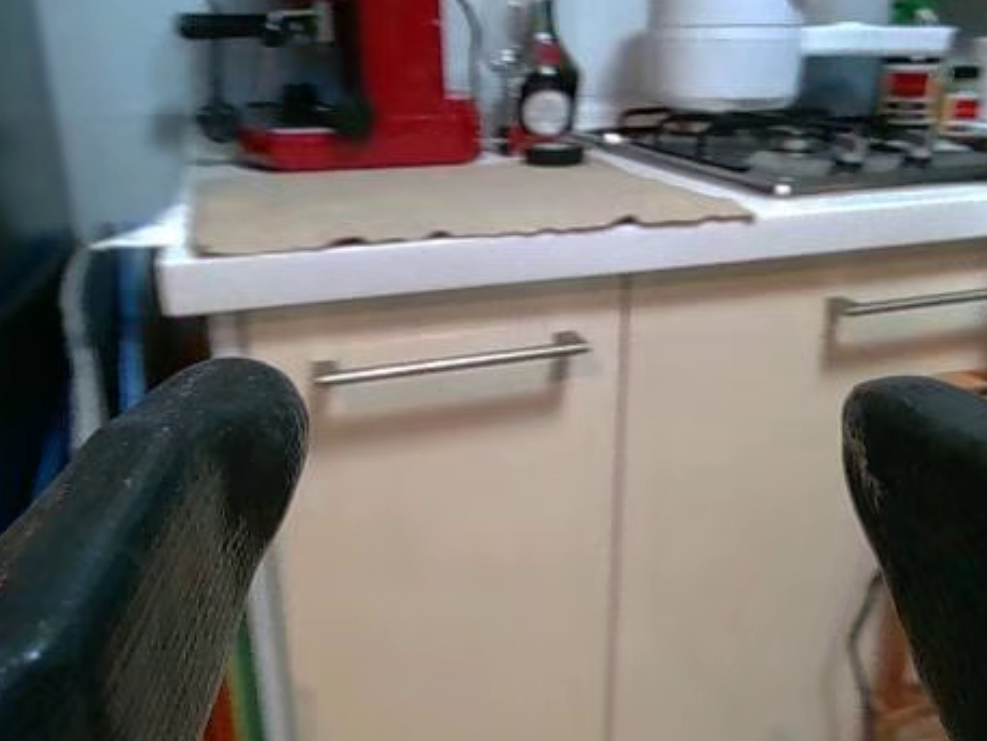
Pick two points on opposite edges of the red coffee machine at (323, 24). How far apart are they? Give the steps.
Physical size ≈ 28.7 cm
Edges: (180, 30), (439, 20)
Size in the image = √((439 − 180)² + (30 − 20)²) = 259 px
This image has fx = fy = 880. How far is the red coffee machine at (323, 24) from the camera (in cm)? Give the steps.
Distance from the camera = focal length × physical size ÷ size in the image = 880 × 28.7 ÷ 259 = 97.5 cm
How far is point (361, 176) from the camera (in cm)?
88.6
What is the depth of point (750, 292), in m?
0.72
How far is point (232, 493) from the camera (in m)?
0.08
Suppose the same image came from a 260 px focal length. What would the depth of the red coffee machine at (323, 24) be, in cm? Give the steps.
Distance from the camera = focal length × physical size ÷ size in the image = 260 × 28.7 ÷ 259 = 28.8 cm
